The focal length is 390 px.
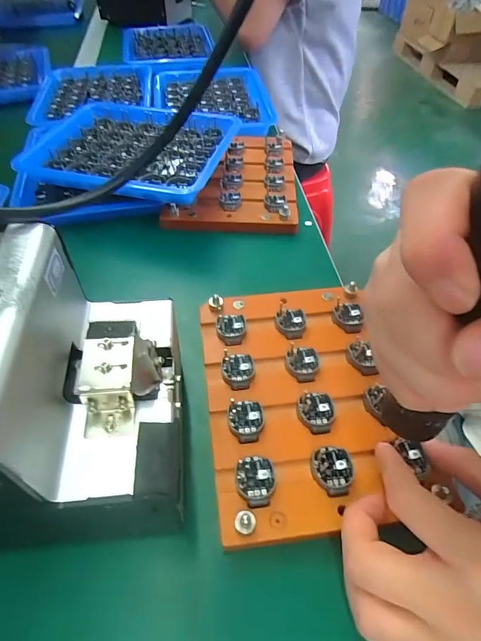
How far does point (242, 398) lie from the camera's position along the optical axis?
11.24 inches

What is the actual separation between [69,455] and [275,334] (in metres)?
0.181

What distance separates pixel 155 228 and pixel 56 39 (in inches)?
37.75

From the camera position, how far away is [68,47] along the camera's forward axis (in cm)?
102.8

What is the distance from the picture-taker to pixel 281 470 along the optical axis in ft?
0.844

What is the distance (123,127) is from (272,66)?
17.77 inches

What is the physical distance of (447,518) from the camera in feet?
0.635

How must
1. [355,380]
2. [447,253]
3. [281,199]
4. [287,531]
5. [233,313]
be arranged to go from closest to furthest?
1. [447,253]
2. [287,531]
3. [355,380]
4. [233,313]
5. [281,199]

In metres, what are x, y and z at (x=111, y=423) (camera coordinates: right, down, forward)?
(-0.067, 0.053, 0.202)

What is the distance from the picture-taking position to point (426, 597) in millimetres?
186

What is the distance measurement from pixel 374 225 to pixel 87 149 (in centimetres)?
122.9

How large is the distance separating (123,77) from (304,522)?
715 millimetres

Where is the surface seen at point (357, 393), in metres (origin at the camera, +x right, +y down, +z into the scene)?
(0.086, 0.054, 0.291)

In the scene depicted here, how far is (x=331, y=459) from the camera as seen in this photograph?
0.845ft

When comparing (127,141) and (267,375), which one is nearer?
(267,375)

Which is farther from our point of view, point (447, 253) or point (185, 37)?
point (185, 37)

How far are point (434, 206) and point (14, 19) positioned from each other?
1269 millimetres

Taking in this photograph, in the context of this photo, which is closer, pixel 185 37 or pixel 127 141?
pixel 127 141

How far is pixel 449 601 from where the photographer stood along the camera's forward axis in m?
0.182

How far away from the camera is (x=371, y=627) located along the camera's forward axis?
19.3cm

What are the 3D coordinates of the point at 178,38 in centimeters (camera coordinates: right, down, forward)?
(-13.1, -59.8, 80.2)

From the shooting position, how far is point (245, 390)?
0.953 ft

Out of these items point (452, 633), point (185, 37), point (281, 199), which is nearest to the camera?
point (452, 633)
